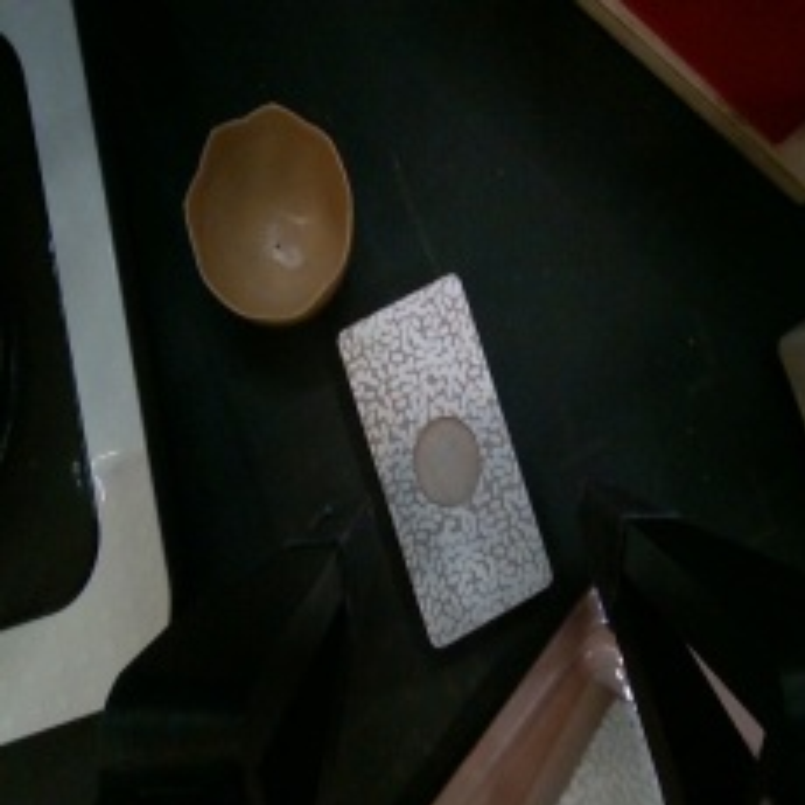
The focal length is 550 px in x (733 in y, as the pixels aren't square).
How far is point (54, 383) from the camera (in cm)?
13.3
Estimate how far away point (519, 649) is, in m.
0.165
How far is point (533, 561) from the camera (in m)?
0.147
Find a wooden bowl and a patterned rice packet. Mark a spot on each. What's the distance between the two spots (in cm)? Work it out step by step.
Wooden bowl: pixel (271, 201), depth ≈ 15.7 cm
Patterned rice packet: pixel (446, 463), depth ≈ 14.7 cm
Gap across the image ≈ 7.5 cm
Depth gap = 15.7 - 14.7 = 1.0 cm
Total distance = √(gap across the image² + depth gap²) = √(7.5² + 1.0²) = 7.6 cm
